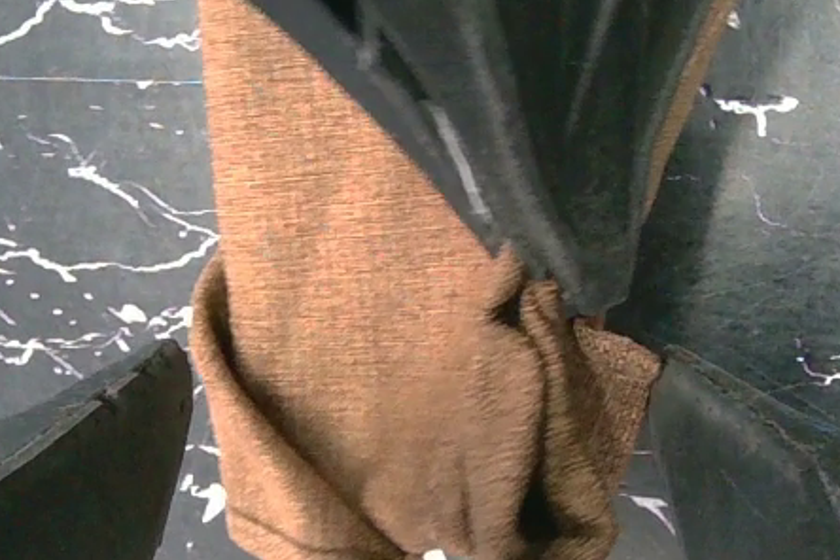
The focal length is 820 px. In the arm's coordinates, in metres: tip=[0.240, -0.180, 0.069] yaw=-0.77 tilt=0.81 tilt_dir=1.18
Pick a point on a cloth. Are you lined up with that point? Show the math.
Cloth: at (430, 409)
Spot straight below the gripper: (505, 301)
Offset right in the image: about -0.013 m
Offset up in the image: about -0.024 m
Image right, in the arm's axes = (cos(yaw), sin(yaw)) = (cos(-0.77), sin(-0.77)) = (0.718, -0.696)
Image up, in the arm's axes = (-sin(yaw), cos(yaw)) = (0.696, 0.718)
Move = offset right * image right + offset up * image up = -0.013 * (0.718, -0.696) + (-0.024) * (0.696, 0.718) = (-0.026, -0.008) m
Target = tip + move = (0.240, -0.180) + (-0.026, -0.008) = (0.214, -0.188) m
Distance to move = sqrt((-0.026)^2 + (-0.008)^2) = 0.027 m
Lined up (within 0.02 m)? 0.027 >= 0.02, so no
